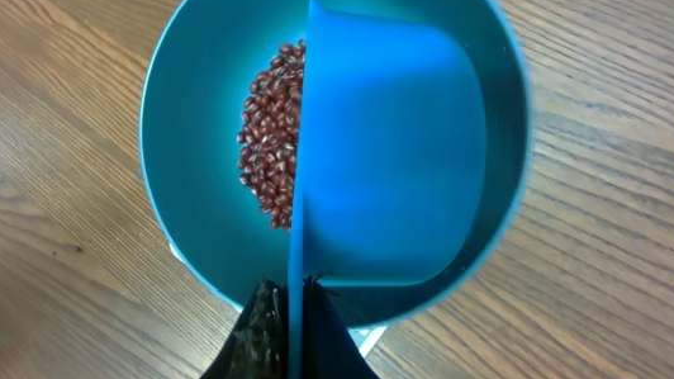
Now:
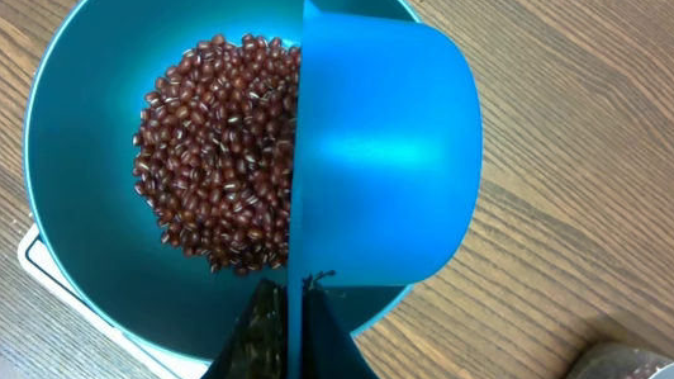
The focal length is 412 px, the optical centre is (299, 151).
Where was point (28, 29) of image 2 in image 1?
hidden
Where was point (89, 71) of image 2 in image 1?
[188, 84]
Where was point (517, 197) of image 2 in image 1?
out of view
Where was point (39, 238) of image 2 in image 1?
hidden
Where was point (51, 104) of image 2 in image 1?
[160, 114]
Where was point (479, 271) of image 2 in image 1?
[635, 251]
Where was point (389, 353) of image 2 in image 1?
[523, 344]
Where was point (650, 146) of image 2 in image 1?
out of view
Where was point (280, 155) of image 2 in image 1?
hidden
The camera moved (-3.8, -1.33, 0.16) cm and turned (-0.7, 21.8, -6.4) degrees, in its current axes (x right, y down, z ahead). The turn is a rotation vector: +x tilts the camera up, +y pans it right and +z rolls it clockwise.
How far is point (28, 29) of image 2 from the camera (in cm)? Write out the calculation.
Match in image 1: hidden, so can't triangulate
Depth by eye ≈ 25.1 cm
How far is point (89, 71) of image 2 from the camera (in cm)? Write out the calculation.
Match in image 1: (188, 84)
Lens distortion: small
Without the rotation = (188, 84) rotated by (0.7, -21.8, 6.4) degrees = (1, 40)
Shift in x = 1 - 89 = -88 px
Pixels from centre = 1 - 299 = -298 px
Depth = (focal length · move right - pixels from centre · move ahead) / shift = (412 · (-3.8) - (-298) · 0.16) / (-88) = (-1565.6 - (-47.68)) / (-88) = -1517.92 / (-88) = 17.2 cm
